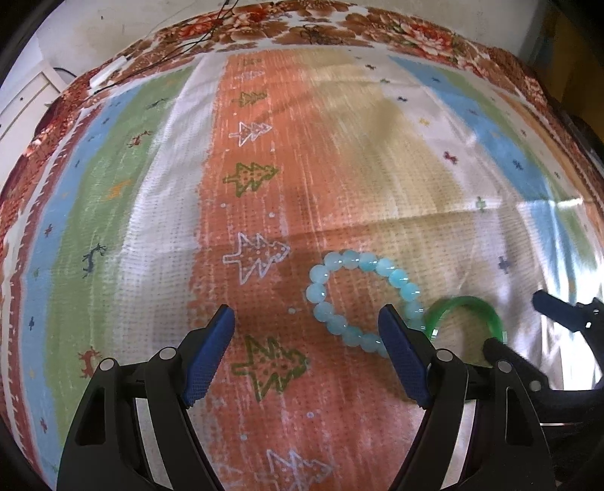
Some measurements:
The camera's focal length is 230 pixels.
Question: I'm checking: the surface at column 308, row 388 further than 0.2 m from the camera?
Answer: No.

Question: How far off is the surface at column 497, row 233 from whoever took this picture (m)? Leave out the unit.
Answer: 0.149

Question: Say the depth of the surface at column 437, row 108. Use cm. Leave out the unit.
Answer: 23.3

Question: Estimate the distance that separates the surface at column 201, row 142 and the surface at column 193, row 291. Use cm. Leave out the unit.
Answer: 14.4

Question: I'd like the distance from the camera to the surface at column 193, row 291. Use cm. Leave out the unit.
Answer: 12.8

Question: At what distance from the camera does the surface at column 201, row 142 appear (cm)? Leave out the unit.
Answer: 18.9

